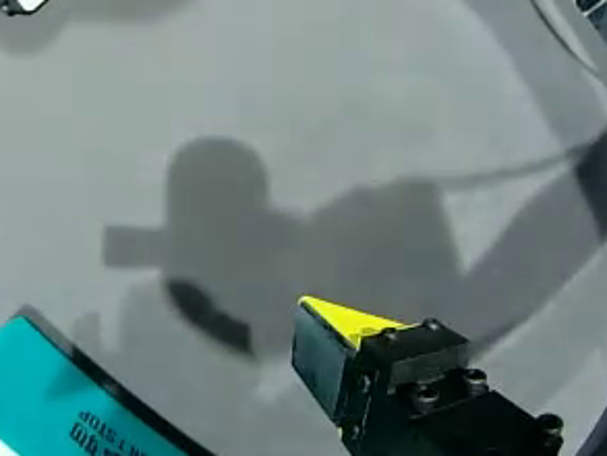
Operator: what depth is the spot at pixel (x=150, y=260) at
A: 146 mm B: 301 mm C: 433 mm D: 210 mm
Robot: B: 301 mm
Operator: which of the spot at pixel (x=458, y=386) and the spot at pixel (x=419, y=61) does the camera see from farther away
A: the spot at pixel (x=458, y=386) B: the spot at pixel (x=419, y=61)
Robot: B: the spot at pixel (x=419, y=61)
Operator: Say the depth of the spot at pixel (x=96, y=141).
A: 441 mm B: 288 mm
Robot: B: 288 mm
